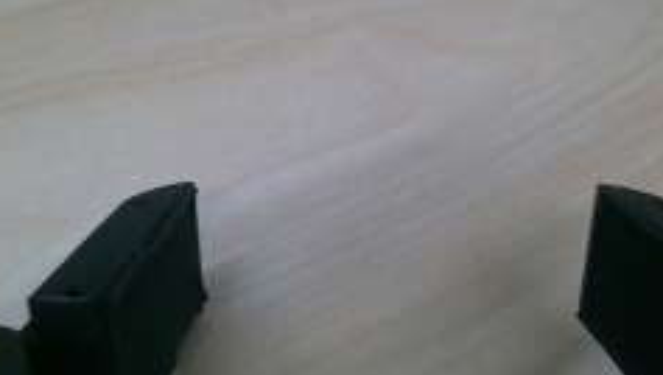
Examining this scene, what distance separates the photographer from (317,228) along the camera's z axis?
12.4 cm

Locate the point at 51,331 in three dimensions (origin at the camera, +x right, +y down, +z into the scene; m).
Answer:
(-0.031, 0.016, 0.067)

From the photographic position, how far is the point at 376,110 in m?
0.133

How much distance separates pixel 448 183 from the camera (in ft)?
0.420

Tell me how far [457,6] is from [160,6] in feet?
0.228

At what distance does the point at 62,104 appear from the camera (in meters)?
0.132

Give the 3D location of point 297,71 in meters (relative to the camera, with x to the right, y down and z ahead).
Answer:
(-0.007, -0.026, 0.136)

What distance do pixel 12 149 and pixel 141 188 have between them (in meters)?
0.029

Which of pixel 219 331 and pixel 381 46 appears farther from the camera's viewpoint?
pixel 381 46

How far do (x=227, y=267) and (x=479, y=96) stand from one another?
6.6 cm

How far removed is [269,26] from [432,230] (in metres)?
0.060

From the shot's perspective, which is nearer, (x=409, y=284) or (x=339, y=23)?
(x=409, y=284)

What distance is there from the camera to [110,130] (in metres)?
0.131

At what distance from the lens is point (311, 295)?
0.119 meters

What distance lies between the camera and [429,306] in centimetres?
11.9

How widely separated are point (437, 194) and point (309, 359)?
4.3 centimetres

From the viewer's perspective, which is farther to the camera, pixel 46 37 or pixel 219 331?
pixel 46 37

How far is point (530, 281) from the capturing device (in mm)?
121

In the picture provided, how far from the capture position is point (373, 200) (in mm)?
126

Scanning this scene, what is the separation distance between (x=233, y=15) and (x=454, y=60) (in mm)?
52

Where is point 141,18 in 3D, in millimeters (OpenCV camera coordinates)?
(-44, -39, 141)
